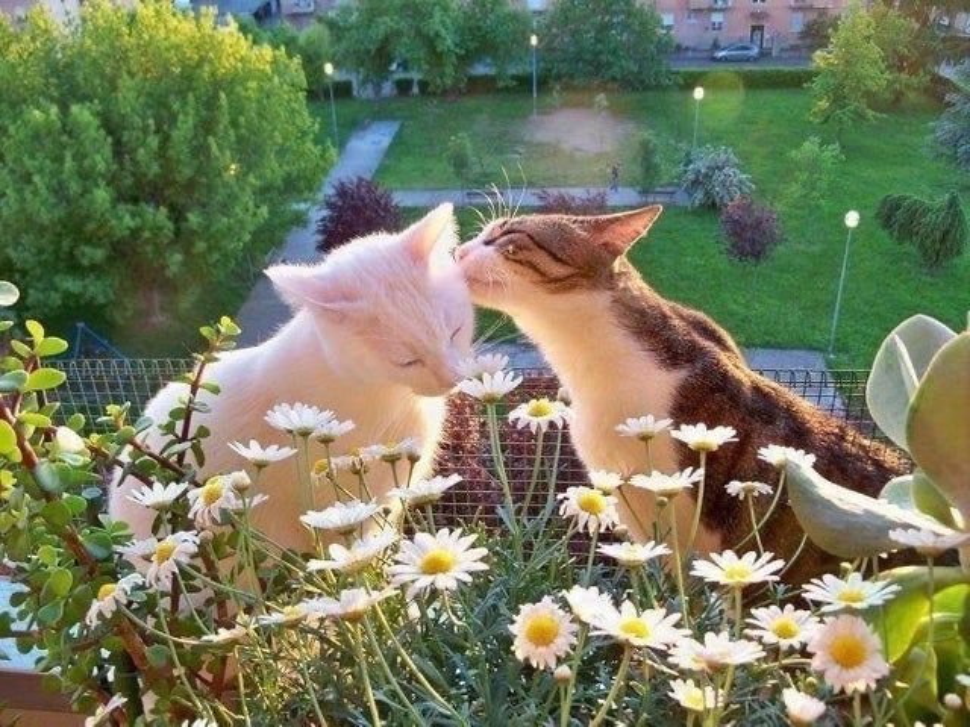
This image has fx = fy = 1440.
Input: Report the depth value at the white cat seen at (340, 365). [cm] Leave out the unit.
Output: 120.2
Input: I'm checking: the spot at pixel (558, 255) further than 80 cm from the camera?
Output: Yes
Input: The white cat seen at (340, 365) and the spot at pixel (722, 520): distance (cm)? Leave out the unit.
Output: 34.6
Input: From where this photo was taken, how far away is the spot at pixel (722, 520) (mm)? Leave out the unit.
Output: 1216
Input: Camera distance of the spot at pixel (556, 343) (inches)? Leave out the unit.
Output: 50.8
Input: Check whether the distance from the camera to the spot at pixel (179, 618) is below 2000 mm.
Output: Yes
